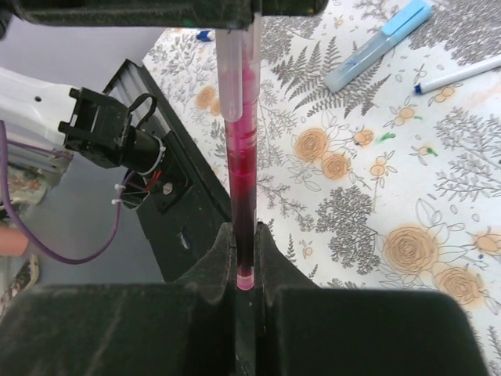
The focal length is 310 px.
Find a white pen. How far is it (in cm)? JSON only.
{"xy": [477, 68], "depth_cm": 26.0}
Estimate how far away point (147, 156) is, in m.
0.459
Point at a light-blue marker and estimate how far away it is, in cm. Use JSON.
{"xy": [405, 21], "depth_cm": 29.9}
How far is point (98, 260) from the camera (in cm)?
51.8
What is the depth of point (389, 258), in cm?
26.1
